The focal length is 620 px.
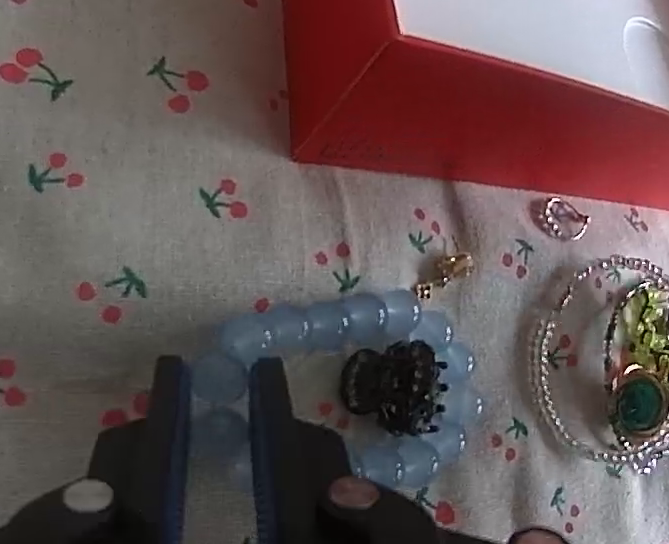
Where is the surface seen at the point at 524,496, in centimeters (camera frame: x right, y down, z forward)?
(5.6, 6.3, 16.1)

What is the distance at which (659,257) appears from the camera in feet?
0.69

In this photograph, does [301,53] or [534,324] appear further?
[534,324]

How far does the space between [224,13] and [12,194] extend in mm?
77

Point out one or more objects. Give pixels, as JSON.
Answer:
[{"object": "blue bead bracelet", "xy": [342, 318]}]

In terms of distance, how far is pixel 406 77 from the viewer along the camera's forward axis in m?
0.12

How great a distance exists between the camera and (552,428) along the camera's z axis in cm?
17.2

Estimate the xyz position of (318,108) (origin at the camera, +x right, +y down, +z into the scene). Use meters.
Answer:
(-0.003, -0.038, 0.141)

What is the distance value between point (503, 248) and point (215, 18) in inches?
4.14

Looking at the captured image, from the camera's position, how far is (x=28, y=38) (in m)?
0.13

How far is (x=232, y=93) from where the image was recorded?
5.96 inches

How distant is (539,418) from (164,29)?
0.15 m

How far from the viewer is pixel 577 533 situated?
163 mm

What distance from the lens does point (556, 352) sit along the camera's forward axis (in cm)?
17.9

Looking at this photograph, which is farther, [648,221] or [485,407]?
[648,221]

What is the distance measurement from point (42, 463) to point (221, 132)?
89mm

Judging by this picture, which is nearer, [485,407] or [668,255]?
[485,407]

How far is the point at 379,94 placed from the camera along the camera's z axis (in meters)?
0.13
